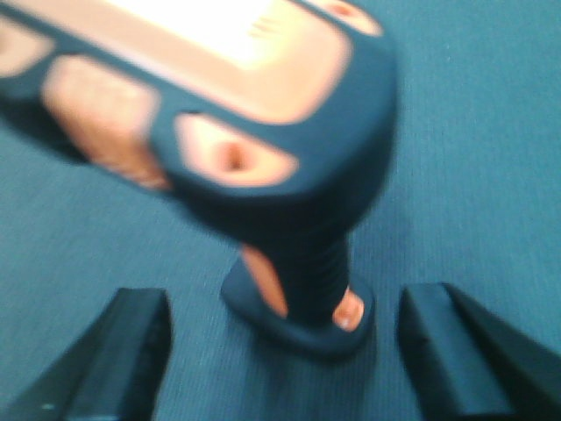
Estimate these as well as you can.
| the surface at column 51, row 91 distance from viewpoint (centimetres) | 9 |
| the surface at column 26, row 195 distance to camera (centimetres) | 31 |
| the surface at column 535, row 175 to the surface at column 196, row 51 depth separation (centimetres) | 17 |
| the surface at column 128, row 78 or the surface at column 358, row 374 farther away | surface at column 358, row 374 |
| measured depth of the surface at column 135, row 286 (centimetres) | 26 |
